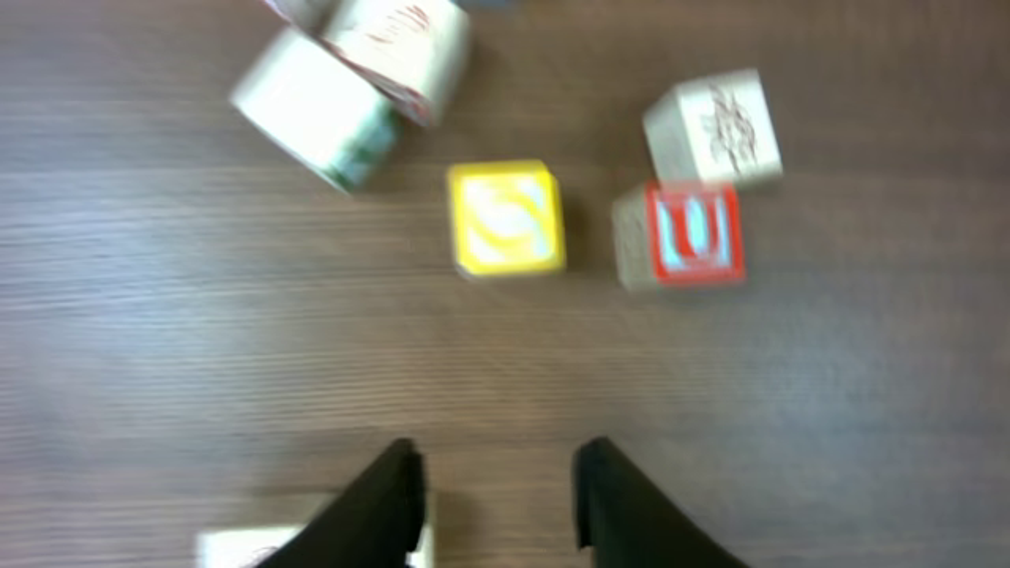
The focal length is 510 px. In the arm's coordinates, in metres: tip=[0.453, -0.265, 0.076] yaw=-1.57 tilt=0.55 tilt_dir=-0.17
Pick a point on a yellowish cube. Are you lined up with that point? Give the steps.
Yellowish cube: pixel (502, 194)
Spot straight below the gripper: (477, 400)
Gap right in the image ~ 0.005 m
Gap up in the image ~ 0.065 m
Image right, in the arm's axes = (cos(yaw), sin(yaw)) = (cos(-1.57), sin(-1.57)) = (0.001, -1.000)
Image up, in the arm's axes = (-sin(yaw), cos(yaw)) = (1.000, 0.001)
Move = gap right * image right + gap up * image up = 0.005 * (0.001, -1.000) + 0.065 * (1.000, 0.001) = (0.065, -0.005) m
New position = tip + move = (0.453, -0.265) + (0.065, -0.005) = (0.518, -0.270) m
Length of the move = sqrt(0.065**2 + (-0.005)**2) = 0.065 m
Lined up (within 0.02 m)? 0.065 >= 0.02, so no
